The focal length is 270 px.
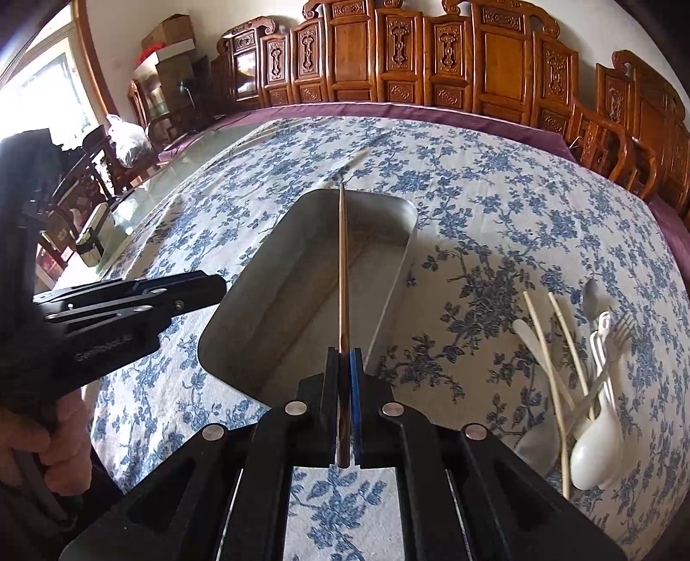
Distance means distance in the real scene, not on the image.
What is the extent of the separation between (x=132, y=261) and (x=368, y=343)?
16.14 inches

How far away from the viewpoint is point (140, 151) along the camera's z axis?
1152 millimetres

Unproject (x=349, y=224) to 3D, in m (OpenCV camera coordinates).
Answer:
(0.007, -0.073, 0.283)

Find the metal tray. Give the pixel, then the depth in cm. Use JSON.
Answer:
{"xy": [242, 311], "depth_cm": 21.3}

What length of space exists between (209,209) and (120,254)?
8.40 inches

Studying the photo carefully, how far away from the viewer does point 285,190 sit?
37.3cm

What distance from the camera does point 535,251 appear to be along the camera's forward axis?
244 mm

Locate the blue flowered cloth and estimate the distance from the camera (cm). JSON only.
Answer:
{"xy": [495, 207], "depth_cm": 29.5}

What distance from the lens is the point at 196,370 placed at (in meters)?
0.22

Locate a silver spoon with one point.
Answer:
(590, 294)

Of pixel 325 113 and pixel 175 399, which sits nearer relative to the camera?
pixel 175 399

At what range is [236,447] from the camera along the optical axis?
65 millimetres

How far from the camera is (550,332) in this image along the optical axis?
7.44 inches

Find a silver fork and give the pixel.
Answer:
(616, 337)

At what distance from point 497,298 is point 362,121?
517 millimetres

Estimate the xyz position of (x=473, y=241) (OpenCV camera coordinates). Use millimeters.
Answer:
(143, -55, 265)

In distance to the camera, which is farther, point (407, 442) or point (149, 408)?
point (149, 408)

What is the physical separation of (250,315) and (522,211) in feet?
1.16

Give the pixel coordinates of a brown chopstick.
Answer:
(342, 258)

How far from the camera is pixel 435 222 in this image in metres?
0.29

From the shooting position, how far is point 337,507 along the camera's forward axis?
140mm

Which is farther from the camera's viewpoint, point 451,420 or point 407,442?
point 451,420
